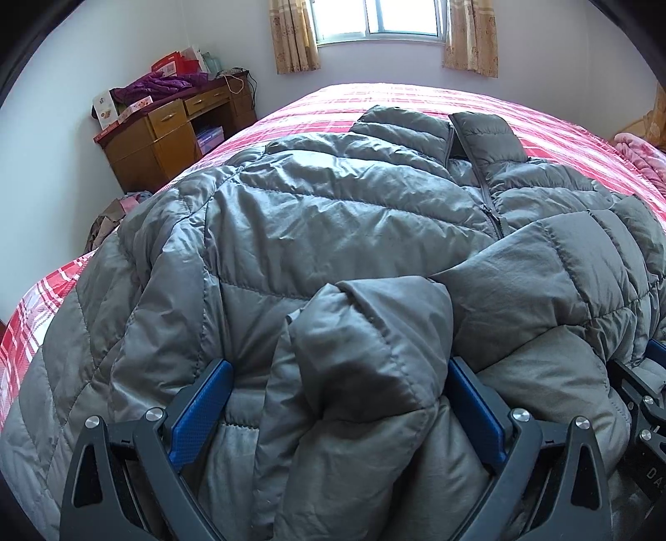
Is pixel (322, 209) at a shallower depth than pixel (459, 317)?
No.

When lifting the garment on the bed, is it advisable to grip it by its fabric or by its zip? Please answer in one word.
Fabric

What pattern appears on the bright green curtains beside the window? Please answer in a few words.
The curtains are beige-gold, not green.

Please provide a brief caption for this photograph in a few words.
Padded jacket spread on a bed

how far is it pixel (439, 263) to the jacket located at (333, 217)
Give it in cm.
5.1

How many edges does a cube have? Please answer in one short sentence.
A cube has twelve edges.

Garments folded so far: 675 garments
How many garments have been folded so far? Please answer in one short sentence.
So far, 675 garments have been folded.

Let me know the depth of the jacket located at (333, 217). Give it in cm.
11.1

